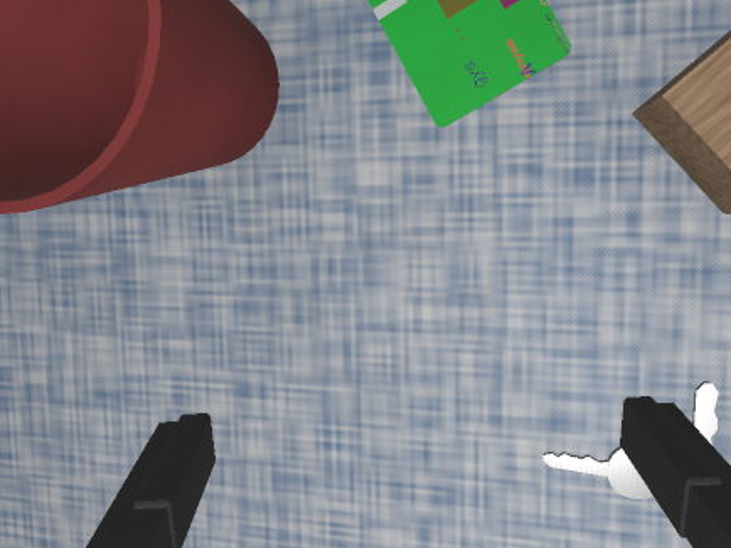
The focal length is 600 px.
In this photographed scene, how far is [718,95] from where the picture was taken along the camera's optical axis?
5.98 inches

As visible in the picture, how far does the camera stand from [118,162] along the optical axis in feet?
0.47

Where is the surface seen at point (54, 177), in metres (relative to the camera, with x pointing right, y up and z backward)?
(-0.092, 0.029, -0.179)

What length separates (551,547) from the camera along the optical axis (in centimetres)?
23.0

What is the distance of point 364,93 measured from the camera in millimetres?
221

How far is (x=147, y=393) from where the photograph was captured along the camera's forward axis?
264 mm

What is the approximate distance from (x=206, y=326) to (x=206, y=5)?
13.4 cm

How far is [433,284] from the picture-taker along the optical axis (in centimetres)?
22.5

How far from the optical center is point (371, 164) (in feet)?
0.74

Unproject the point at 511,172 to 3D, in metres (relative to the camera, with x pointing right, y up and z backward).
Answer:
(0.053, 0.037, -0.212)

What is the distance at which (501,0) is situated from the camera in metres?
0.20
